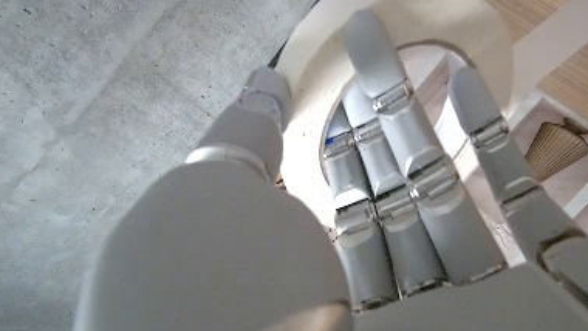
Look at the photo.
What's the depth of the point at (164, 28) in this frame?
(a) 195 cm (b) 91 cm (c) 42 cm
b

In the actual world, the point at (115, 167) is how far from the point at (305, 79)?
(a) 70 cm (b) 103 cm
b

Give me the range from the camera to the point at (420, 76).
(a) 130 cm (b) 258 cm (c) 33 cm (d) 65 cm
d

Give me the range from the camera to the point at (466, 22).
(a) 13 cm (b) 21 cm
a

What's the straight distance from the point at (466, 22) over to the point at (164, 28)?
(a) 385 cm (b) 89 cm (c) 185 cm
b

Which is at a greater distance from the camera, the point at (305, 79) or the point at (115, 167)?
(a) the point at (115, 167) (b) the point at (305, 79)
a

